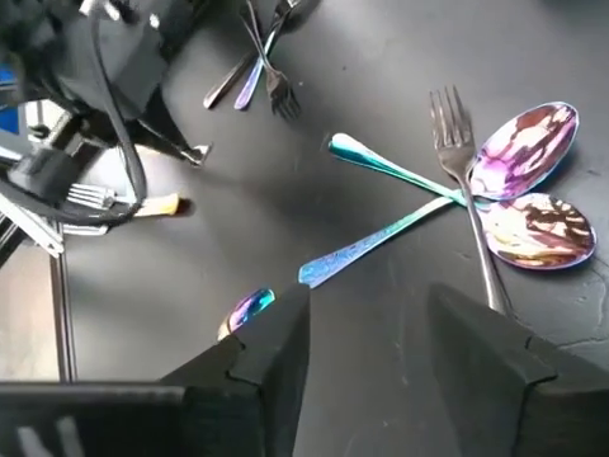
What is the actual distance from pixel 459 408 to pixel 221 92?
432mm

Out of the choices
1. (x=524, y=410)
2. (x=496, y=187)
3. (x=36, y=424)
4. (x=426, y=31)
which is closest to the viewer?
(x=36, y=424)

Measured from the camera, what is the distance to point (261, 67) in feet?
1.387

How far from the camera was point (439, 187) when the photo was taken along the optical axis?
26.8 centimetres

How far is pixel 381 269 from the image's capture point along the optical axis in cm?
28.0

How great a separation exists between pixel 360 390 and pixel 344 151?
0.177 meters

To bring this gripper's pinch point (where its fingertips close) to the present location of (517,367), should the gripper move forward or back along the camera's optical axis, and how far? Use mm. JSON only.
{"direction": "back", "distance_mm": 47}

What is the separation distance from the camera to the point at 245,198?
1.265 ft

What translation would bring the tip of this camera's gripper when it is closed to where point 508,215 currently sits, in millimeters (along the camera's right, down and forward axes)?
(94, -27, 110)

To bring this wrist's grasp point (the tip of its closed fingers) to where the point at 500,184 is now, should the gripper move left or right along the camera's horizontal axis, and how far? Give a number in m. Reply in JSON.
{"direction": "right", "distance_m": 0.095}

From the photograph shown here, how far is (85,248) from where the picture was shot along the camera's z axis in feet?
1.808

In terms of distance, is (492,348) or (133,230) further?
(133,230)

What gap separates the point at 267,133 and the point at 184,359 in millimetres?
220

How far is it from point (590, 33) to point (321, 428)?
0.301 meters

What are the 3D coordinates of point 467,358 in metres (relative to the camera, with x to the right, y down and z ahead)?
(0.031, 0.025, 0.077)

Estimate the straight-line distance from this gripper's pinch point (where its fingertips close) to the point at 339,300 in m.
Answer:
0.189

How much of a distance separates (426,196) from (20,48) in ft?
0.864

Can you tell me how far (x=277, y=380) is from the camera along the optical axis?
68 millimetres

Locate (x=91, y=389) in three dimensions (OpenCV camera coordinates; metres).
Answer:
(-0.019, 0.014, 0.037)

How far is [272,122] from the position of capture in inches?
15.44

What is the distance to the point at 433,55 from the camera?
302 mm

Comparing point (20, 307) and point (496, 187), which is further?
point (20, 307)

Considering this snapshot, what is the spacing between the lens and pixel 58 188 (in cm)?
28.4

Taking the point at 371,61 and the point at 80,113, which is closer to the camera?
the point at 80,113

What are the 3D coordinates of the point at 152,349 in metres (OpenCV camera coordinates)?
(-0.147, 0.118, 0.409)

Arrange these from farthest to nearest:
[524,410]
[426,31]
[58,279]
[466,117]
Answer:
[58,279], [426,31], [466,117], [524,410]

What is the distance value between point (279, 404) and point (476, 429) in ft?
0.122
